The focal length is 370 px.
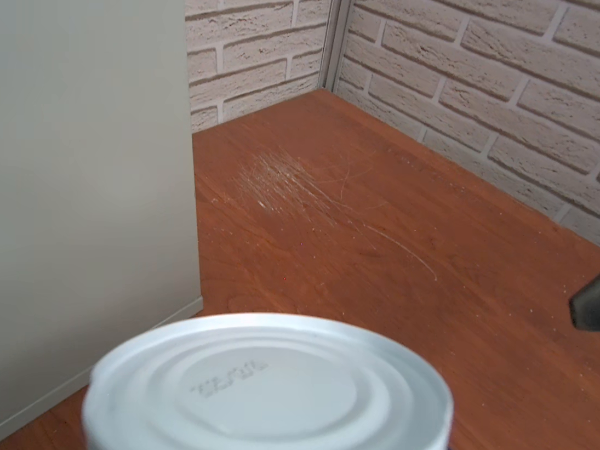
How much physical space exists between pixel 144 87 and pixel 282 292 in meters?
0.27

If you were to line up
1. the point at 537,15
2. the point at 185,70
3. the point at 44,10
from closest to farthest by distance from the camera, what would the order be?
the point at 44,10 < the point at 185,70 < the point at 537,15

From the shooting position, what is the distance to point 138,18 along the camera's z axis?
0.623ft

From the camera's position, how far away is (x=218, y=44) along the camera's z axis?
24.20 inches

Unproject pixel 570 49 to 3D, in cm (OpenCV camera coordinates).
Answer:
(37.2, -22.7, 55.5)

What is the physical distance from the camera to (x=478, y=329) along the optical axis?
43.7 centimetres

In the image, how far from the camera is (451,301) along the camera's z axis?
0.46 metres

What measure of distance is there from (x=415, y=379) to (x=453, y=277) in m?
0.44

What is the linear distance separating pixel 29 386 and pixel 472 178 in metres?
0.66

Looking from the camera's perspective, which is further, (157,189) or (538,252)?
(538,252)

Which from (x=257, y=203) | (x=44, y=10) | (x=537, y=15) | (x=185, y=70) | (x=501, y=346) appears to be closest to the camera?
(x=44, y=10)

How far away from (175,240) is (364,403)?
0.852 feet

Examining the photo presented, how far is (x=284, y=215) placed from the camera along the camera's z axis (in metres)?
0.52

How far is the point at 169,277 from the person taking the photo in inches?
12.81

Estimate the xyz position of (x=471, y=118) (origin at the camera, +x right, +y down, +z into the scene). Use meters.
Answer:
(0.297, -0.173, 0.683)

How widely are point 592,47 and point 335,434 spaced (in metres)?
0.66

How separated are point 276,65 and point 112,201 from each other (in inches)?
22.49

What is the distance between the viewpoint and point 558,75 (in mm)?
576

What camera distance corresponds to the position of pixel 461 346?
0.42m

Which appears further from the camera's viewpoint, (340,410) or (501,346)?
(501,346)

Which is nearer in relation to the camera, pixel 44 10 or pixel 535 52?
pixel 44 10

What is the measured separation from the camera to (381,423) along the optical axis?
0.222 feet

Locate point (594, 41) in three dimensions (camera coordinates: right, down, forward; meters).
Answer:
(0.390, -0.227, 0.537)
